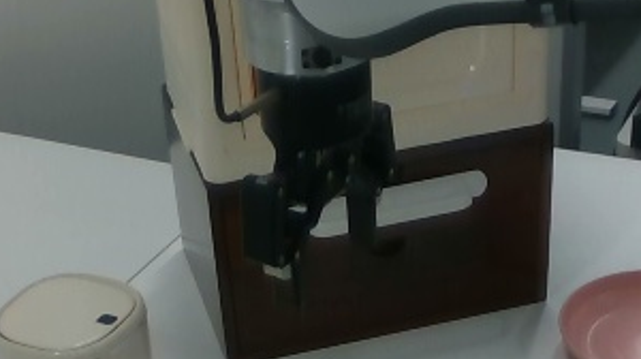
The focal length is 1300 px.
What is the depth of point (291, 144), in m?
0.837
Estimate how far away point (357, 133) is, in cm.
83.9
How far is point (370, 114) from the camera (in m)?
0.847
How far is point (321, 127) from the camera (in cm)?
82.6
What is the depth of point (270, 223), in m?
0.835
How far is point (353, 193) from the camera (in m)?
0.939
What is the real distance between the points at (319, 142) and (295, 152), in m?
0.018
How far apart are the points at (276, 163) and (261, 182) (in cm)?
2.8
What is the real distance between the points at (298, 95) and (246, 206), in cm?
8.0
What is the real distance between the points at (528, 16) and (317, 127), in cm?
21.7
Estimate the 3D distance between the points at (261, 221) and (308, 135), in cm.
6.2
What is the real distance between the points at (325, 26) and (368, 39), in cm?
2.3
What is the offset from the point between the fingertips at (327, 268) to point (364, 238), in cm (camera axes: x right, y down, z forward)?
2.8, -2.2, 2.6
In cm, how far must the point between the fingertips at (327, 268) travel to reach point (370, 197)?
6.0
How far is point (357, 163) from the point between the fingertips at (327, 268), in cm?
8.5
